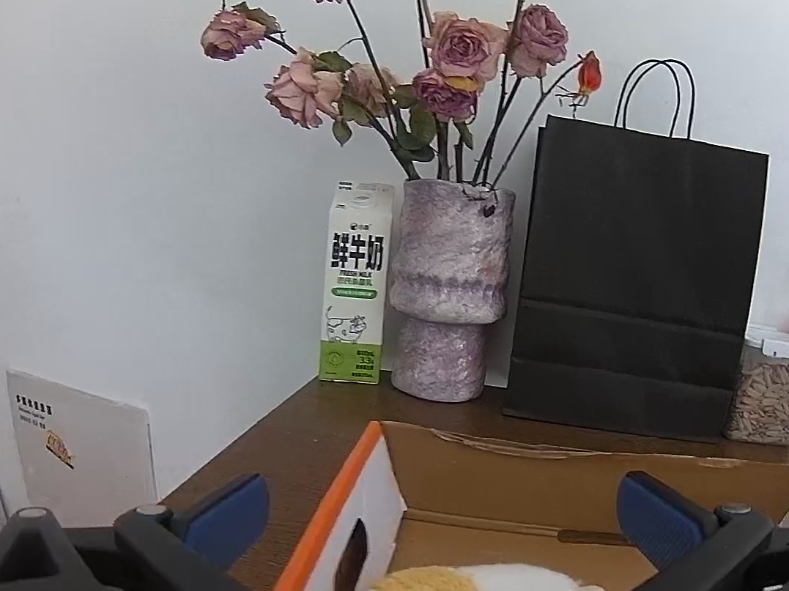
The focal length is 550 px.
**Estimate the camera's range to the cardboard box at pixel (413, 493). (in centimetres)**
37.6 cm

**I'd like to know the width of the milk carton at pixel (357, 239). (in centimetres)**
7.1 cm

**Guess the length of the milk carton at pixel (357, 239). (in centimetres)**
23.8 cm

